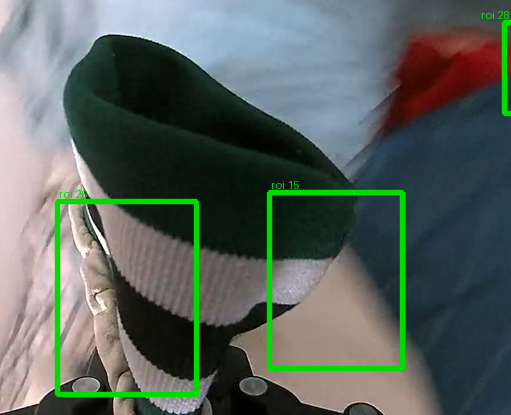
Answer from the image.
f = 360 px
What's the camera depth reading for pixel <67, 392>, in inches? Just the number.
2.6
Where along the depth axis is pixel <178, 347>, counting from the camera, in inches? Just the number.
2.0
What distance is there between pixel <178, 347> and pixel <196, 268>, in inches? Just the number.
0.6
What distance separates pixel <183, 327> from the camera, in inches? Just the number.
1.9
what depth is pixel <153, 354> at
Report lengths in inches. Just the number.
2.0
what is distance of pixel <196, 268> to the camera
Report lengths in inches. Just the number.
1.7
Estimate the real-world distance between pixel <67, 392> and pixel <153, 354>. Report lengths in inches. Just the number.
1.4
